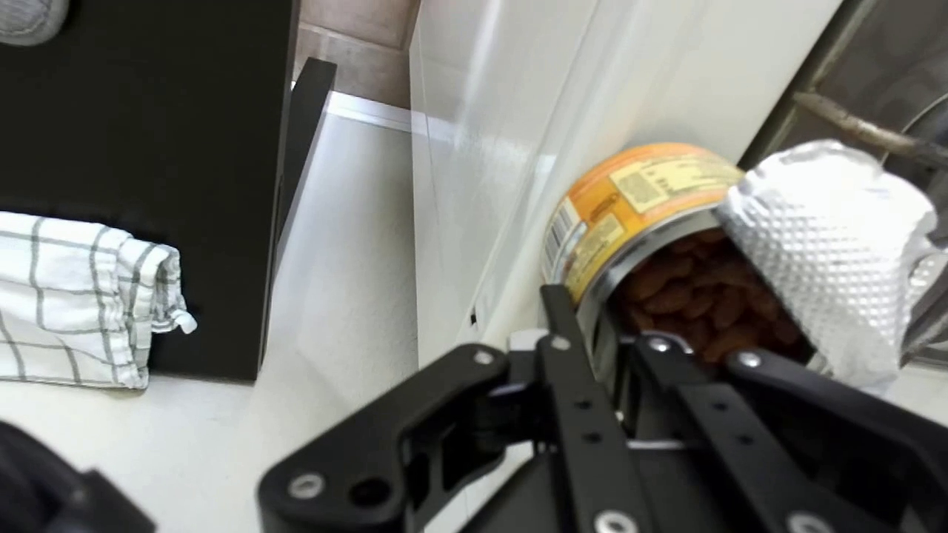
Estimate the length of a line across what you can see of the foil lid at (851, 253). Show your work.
Real size ≈ 5.3 cm
Opposite edges: (786, 151), (904, 337)
Size in the image = sqrt((904 - 786)^2 + (337 - 151)^2) = 220 px
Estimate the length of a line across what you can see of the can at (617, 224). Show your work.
Real size ≈ 6.9 cm
Opposite edges: (545, 281), (713, 152)
Size in the image = sqrt((713 - 545)^2 + (281 - 152)^2) = 212 px
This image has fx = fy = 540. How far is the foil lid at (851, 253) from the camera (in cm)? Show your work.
Distance from the camera = focal length * real size / size in the image = 540 * 5.3 / 220 = 13.0 cm
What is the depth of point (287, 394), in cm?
49.9
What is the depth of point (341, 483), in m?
0.084
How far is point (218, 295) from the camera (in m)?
0.426
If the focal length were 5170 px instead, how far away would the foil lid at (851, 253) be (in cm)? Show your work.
Distance from the camera = focal length * real size / size in the image = 5170 * 5.3 / 220 = 124.5 cm
